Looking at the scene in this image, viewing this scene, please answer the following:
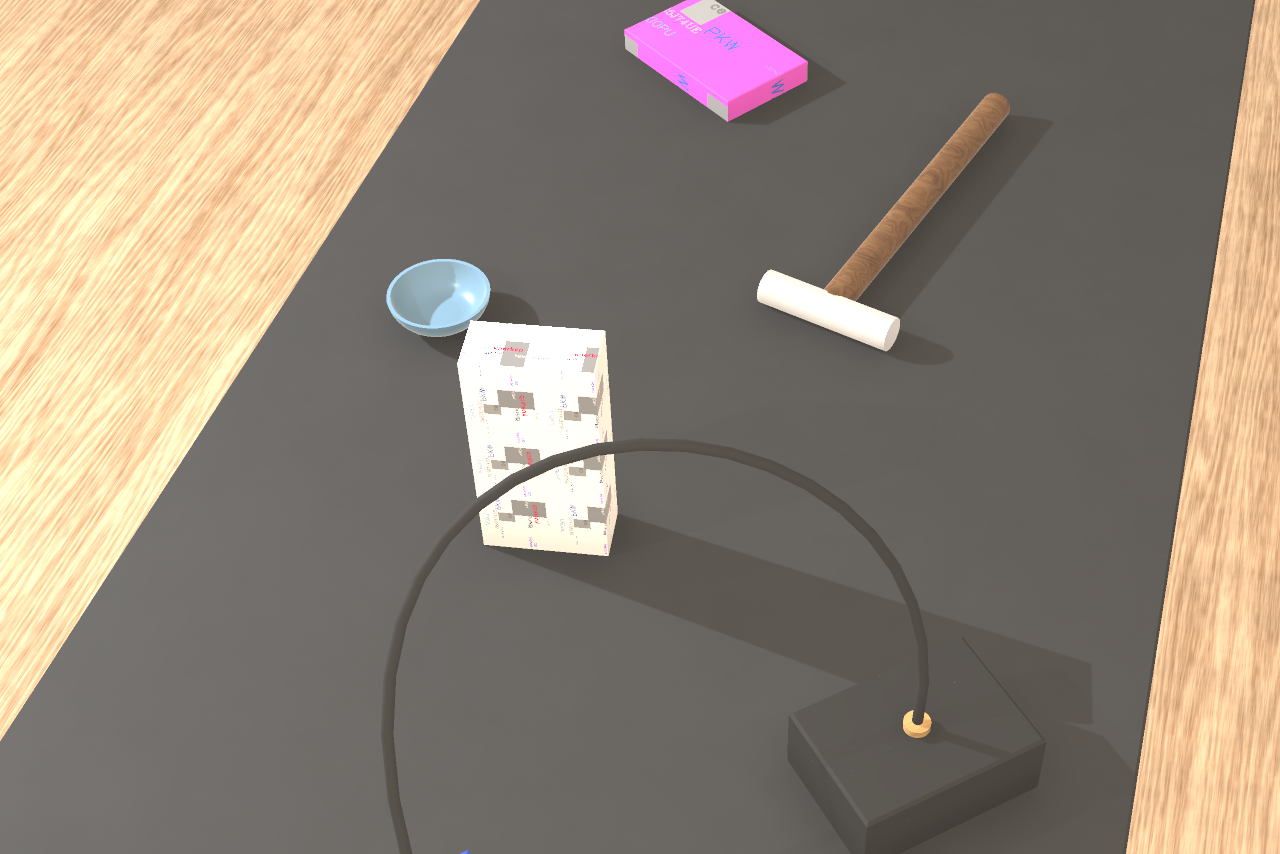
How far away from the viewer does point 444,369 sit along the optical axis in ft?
4.71

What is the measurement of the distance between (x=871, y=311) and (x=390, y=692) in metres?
0.57

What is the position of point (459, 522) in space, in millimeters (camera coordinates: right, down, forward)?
(-93, 49, 974)

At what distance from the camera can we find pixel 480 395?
1.20 metres

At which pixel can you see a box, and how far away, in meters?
(716,56), 1.669 meters

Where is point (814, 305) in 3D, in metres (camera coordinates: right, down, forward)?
(0.133, -0.093, 1.437)

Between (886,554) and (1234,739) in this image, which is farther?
(1234,739)

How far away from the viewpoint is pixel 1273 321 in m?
2.74

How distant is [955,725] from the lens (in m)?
1.13

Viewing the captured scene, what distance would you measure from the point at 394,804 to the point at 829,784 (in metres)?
0.27

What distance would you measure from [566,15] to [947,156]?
416 mm

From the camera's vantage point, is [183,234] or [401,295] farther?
[183,234]

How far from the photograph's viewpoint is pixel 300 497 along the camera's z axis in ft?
4.42

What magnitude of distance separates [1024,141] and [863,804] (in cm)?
71.5

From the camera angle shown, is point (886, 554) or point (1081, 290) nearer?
point (886, 554)

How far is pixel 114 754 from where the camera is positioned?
1200 mm

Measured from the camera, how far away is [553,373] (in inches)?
46.39

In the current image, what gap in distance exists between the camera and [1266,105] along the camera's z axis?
3095 millimetres
